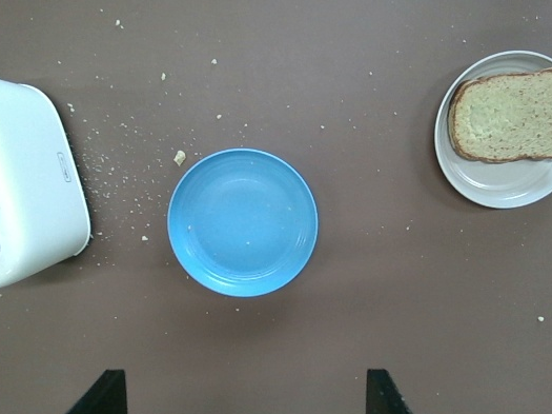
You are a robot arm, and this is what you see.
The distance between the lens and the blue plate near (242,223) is 0.56 m.
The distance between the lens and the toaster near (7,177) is 0.40 m.
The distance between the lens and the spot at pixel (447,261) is 0.57 m.
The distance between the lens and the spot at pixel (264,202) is 0.55 m.
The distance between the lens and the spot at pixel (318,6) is 0.53 m.
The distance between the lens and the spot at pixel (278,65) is 0.54 m.
